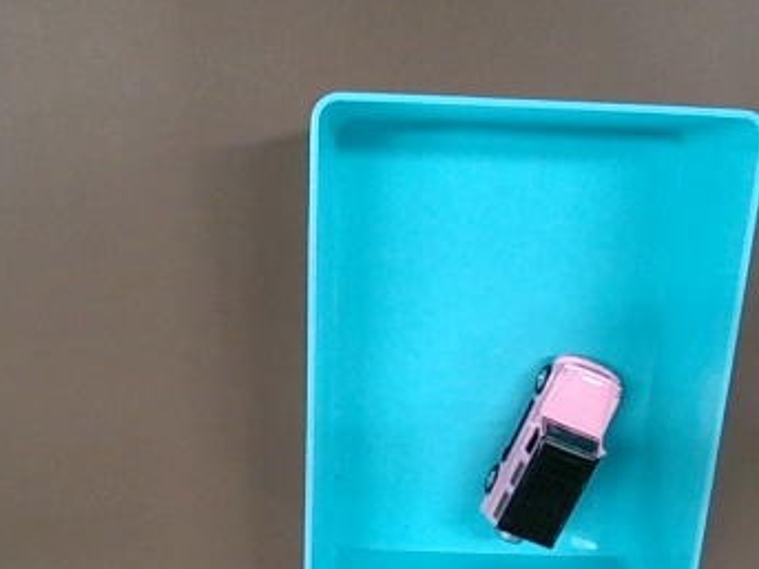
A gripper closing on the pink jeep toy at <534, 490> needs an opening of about 6 cm.
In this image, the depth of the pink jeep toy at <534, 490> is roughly 56 cm.
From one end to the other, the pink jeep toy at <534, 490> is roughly 13 cm.
